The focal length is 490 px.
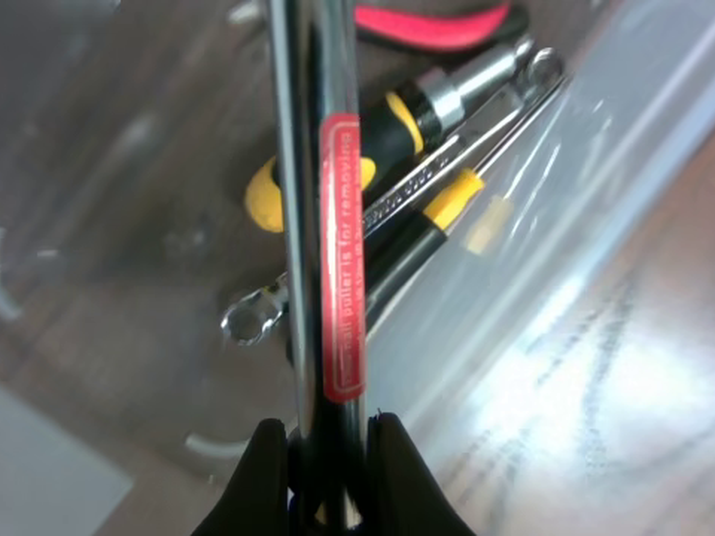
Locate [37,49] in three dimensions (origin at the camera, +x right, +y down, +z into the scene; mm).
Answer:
(-127, -87, 189)

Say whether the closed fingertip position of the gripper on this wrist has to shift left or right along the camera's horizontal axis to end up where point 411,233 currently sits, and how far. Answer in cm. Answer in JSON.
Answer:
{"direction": "right", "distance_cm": 2.2}

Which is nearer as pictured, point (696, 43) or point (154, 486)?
point (696, 43)

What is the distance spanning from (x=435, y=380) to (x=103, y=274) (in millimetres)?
145

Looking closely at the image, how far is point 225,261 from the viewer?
0.648ft

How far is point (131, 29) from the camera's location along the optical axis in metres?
0.19

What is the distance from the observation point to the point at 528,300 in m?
0.20

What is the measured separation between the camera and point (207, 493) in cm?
20.9

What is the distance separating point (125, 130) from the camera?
192 millimetres

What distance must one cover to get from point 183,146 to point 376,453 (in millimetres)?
163

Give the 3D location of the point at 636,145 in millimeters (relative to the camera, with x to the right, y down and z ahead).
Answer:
(111, -49, 192)

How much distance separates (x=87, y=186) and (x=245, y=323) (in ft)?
0.28

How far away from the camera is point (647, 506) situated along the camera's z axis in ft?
0.69

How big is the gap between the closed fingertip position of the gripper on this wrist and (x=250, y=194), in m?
0.11

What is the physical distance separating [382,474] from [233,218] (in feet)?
0.49

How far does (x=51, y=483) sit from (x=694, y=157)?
30.3 cm

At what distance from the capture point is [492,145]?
18.8 centimetres

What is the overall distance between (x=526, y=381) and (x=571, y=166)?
0.295 feet

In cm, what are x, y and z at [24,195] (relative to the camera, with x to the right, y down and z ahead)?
(-13.7, -3.0, 19.5)

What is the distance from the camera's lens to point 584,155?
0.19m

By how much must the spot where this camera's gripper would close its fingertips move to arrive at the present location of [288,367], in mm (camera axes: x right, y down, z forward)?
(-27, 8, 107)

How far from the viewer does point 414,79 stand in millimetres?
174

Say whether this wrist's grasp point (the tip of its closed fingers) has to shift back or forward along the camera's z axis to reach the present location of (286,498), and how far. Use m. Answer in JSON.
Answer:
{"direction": "back", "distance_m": 0.027}
